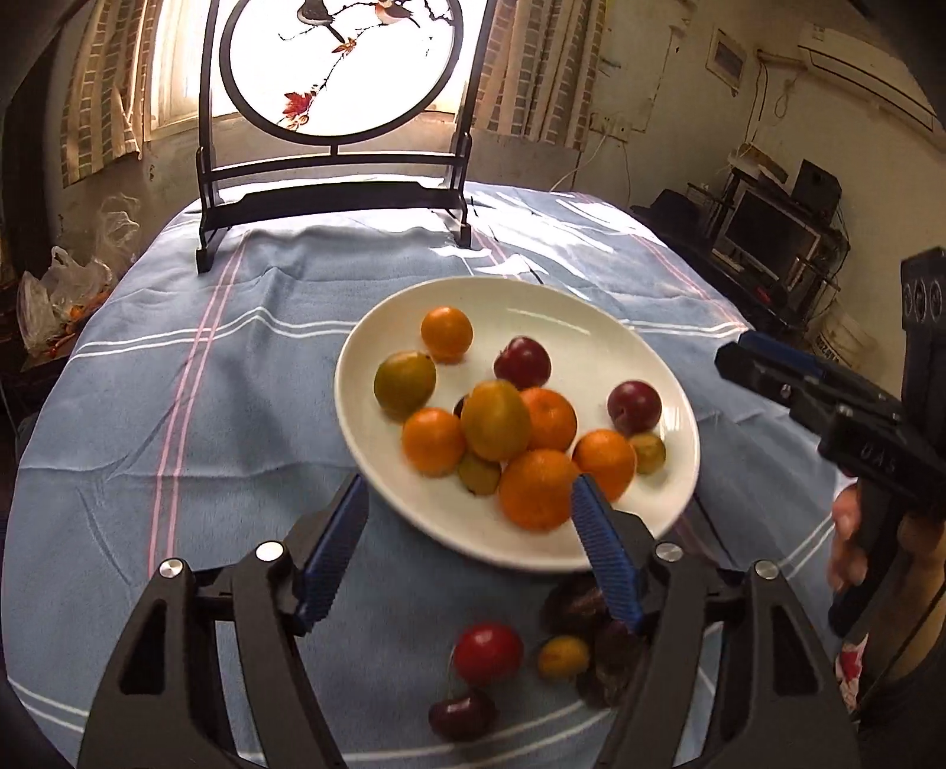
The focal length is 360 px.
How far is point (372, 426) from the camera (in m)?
0.21
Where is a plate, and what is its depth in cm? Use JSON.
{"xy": [592, 351], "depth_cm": 30.9}
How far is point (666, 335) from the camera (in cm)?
38.8
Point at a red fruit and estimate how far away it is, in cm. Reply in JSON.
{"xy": [488, 652], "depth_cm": 12.4}
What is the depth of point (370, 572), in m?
0.16
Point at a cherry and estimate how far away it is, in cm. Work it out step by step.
Position in the image: (524, 364)
Opposite edges: (501, 351), (549, 376)
Size in the image = sqrt((549 - 501)^2 + (376 - 351)^2) = 54 px
True size ≈ 3.8 cm
Distance from the camera = focal length * true size / size in the image = 360 * 3.8 / 54 = 25.3 cm
